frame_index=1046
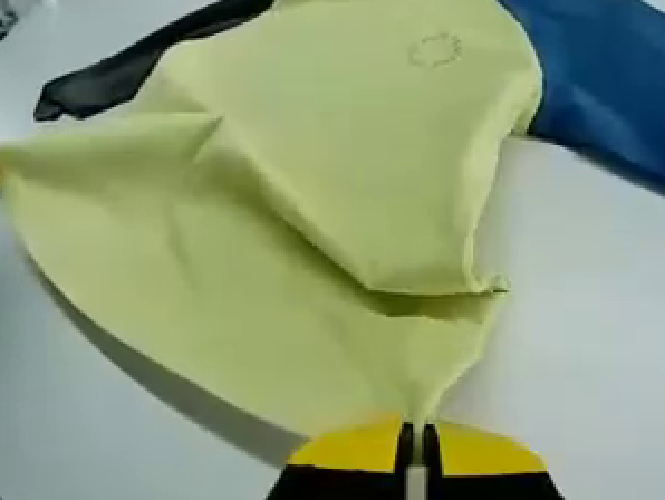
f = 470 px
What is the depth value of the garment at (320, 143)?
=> around 0.23 m
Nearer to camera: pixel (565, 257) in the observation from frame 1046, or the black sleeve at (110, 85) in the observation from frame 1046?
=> pixel (565, 257) in the observation from frame 1046
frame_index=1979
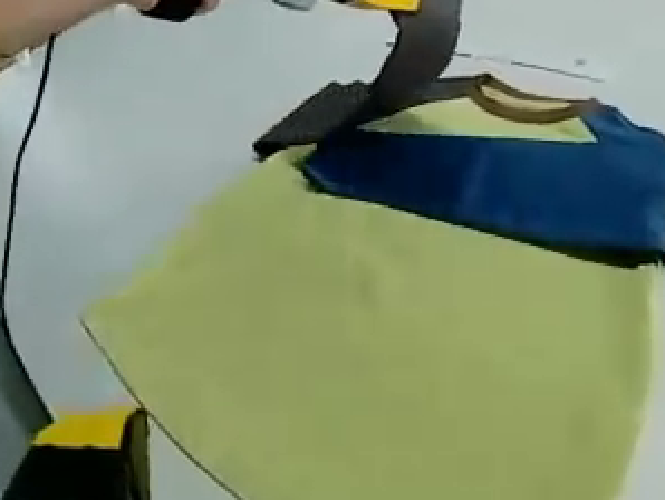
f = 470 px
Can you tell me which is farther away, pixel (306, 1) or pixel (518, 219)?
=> pixel (518, 219)
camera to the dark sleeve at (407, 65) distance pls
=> around 0.30 m
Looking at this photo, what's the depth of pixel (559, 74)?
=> around 0.45 m
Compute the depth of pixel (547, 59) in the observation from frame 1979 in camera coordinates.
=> around 0.48 m
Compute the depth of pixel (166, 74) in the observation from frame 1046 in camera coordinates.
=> around 0.33 m
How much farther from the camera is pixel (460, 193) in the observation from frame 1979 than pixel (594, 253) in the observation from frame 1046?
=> 0.18 m
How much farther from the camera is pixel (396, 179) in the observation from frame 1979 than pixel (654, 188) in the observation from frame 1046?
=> 0.21 m
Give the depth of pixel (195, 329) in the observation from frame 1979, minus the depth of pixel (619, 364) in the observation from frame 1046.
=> 0.17 m
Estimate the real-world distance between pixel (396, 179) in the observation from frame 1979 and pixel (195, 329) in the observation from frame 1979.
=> around 0.19 m
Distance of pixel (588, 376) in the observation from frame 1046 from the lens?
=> around 0.14 m
